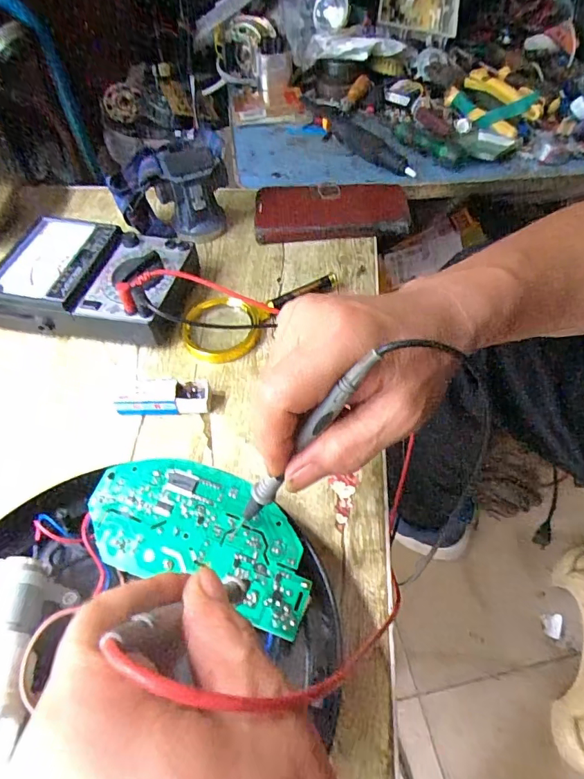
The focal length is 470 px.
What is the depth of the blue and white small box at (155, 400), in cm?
37.3
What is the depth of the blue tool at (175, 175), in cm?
47.3
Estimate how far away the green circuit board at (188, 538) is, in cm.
28.4
